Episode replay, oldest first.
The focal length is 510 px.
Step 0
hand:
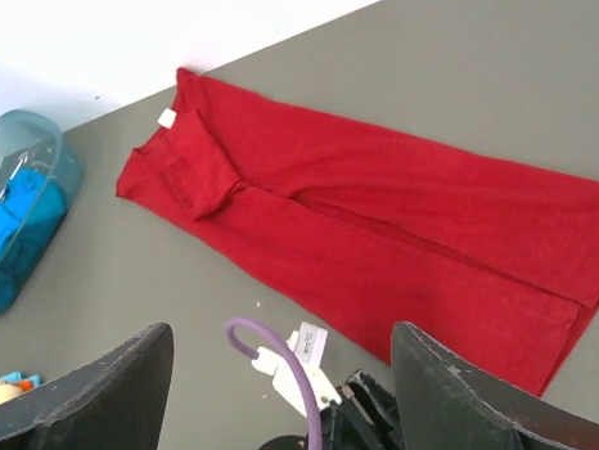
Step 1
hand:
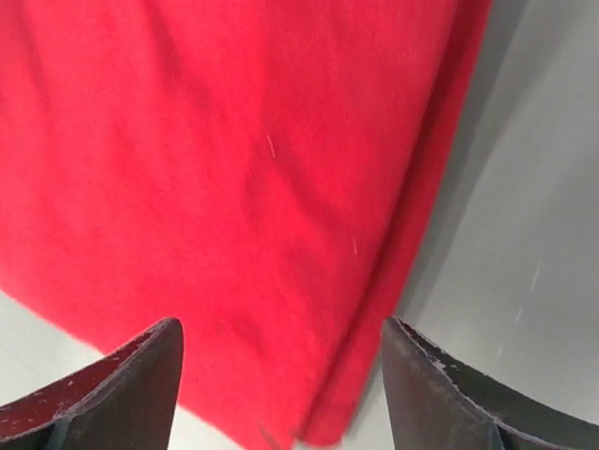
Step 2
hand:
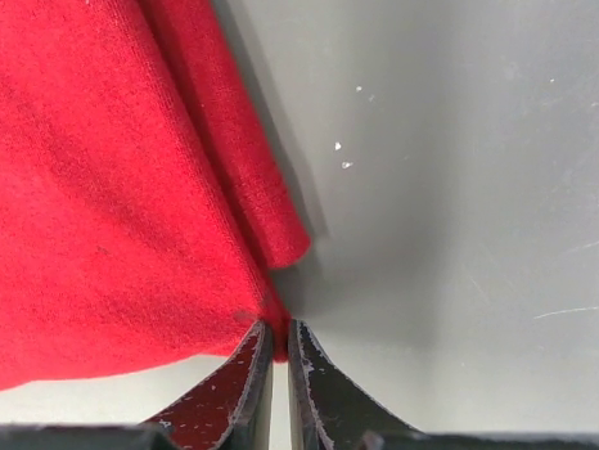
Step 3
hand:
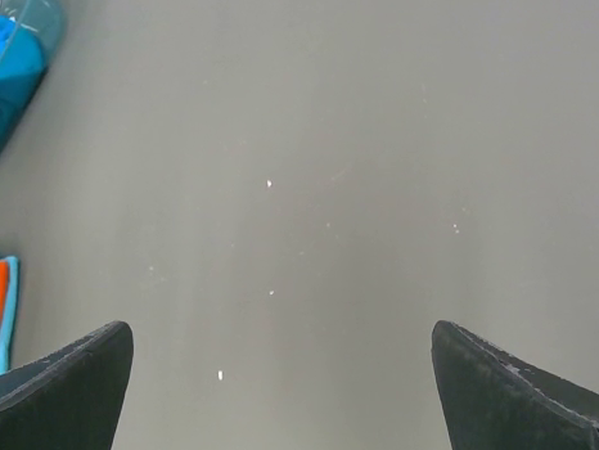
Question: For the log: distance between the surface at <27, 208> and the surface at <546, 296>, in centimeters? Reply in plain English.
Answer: I'd say 60.4cm.

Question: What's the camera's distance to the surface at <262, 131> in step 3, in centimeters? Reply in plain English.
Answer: Maybe 51.3cm.

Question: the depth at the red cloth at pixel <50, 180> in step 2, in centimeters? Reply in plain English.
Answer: About 14.2cm from the camera.

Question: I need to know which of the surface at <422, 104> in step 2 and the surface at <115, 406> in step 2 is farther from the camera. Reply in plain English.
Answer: That's the surface at <115, 406> in step 2.

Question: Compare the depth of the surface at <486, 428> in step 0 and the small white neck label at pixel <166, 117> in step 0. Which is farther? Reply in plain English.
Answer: The small white neck label at pixel <166, 117> in step 0 is farther.

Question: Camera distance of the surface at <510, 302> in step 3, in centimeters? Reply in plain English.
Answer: Its depth is about 36.9cm.

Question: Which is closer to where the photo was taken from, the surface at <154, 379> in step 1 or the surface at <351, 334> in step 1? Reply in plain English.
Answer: The surface at <154, 379> in step 1 is closer.

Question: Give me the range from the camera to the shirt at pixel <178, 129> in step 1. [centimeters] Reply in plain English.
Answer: I'd say 19.5cm.

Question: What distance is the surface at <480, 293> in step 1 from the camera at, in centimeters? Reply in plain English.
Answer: 16.3cm, roughly.

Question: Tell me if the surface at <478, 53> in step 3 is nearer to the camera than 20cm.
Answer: no

